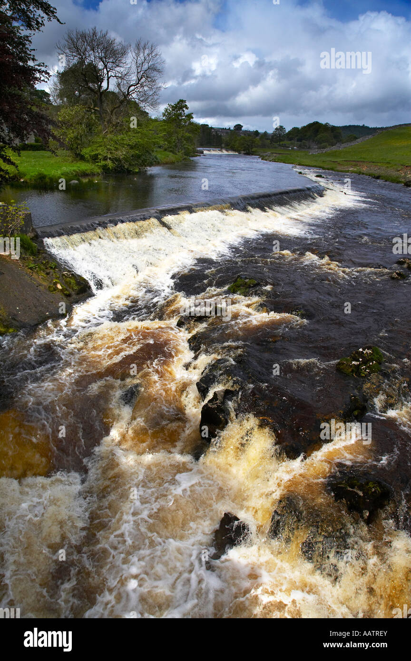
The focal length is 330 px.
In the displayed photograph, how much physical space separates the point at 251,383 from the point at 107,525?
4.38 m

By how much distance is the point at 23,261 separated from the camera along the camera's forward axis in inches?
466

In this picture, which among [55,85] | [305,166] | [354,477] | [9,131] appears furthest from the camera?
[305,166]

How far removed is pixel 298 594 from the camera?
4977 millimetres

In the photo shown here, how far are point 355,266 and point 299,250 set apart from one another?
318 cm

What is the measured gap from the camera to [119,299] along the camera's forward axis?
12789 mm

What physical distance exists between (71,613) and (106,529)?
1156 mm

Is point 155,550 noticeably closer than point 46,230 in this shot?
Yes

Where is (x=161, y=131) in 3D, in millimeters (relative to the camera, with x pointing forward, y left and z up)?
(56000, 7472, 33804)

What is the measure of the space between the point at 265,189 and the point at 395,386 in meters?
26.6

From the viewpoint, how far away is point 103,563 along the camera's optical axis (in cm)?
527

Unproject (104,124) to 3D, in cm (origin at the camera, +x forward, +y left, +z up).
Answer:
(3697, 1133, 2306)

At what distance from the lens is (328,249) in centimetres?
1848

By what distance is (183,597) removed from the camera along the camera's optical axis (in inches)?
196

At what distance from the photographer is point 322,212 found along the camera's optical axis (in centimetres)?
2820

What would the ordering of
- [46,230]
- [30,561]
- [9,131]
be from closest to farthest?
[30,561], [9,131], [46,230]

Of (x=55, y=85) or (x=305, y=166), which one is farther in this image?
(x=305, y=166)

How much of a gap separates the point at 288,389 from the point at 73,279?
9.08m

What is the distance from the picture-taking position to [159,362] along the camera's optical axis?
370 inches

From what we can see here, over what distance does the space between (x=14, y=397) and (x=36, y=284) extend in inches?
204

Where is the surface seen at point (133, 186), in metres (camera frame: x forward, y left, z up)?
(28.06, 6.09, 12.28)

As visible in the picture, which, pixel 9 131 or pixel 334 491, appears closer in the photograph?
pixel 334 491
